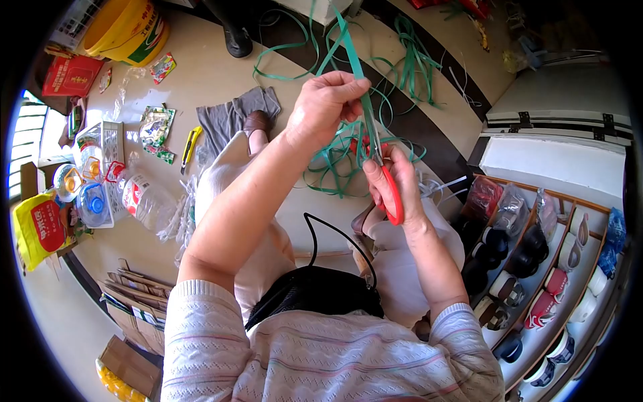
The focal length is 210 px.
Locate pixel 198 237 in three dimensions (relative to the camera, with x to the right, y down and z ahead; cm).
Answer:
(-14.8, 5.1, 20.5)

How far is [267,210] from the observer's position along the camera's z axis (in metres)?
0.231

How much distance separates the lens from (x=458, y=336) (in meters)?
0.185

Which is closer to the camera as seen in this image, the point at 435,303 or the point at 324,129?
the point at 324,129

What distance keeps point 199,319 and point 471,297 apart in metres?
1.021

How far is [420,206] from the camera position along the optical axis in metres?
0.261

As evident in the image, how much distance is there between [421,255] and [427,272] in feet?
0.112

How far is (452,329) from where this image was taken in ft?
0.675

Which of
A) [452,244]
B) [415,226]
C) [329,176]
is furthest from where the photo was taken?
[329,176]

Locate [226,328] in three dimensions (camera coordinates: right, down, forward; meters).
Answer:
(-0.093, 0.127, 0.148)

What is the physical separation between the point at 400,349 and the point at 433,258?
0.148m

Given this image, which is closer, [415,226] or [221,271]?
[221,271]

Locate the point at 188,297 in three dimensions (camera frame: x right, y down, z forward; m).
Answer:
(-0.139, 0.105, 0.156)

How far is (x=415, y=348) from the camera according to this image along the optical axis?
18.2 cm

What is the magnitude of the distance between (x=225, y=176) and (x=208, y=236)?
0.101m

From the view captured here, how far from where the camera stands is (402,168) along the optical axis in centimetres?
26.5

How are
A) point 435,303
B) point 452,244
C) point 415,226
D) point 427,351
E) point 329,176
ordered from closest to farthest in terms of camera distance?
point 427,351, point 415,226, point 435,303, point 452,244, point 329,176

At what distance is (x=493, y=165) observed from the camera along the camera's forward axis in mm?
667

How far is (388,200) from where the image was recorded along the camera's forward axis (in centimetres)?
25.5

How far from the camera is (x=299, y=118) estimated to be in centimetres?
21.2

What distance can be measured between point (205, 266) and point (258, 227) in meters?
0.083

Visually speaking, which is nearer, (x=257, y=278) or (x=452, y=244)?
(x=257, y=278)

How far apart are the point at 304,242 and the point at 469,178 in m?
0.831
